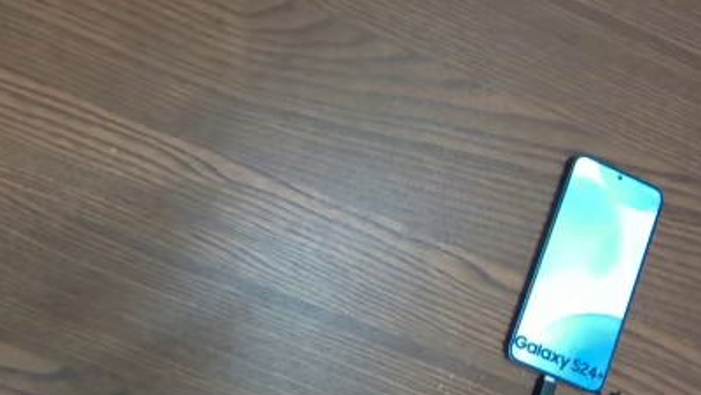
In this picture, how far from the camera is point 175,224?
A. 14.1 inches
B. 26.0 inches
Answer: A. 14.1 inches
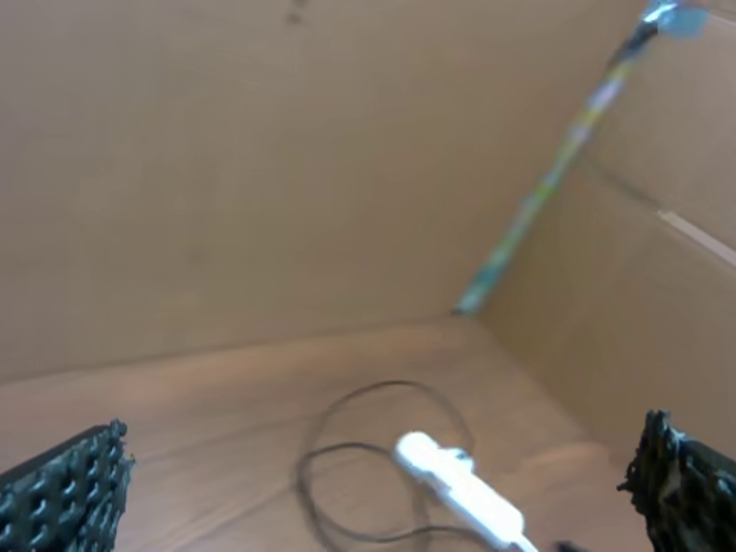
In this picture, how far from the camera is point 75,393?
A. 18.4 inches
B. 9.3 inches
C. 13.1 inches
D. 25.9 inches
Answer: D. 25.9 inches
